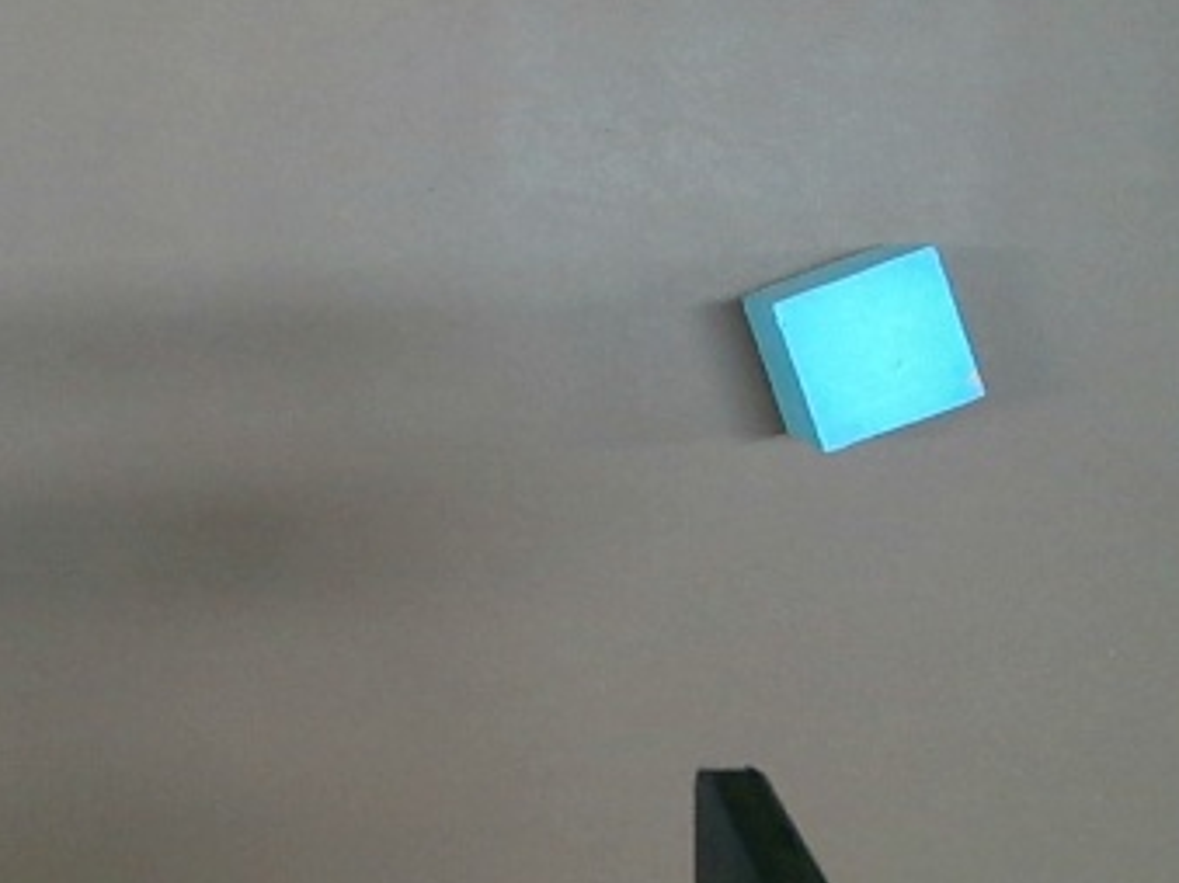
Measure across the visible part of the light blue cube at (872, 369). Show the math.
Actual size ≈ 6.5 cm
Endpoints: (835, 262), (893, 430)
Apparent size = √((893 - 835)² + (430 - 262)²) = 178 px
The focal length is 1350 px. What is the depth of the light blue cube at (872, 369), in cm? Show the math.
Depth = focal length × actual size / apparent size = 1350 × 6.5 / 178 = 49.3 cm
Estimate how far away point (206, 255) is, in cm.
55.1
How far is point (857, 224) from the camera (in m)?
0.536
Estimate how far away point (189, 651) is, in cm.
56.0
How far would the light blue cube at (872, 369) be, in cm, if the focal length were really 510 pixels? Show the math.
Depth = focal length × actual size / apparent size = 510 × 6.5 / 178 = 18.6 cm
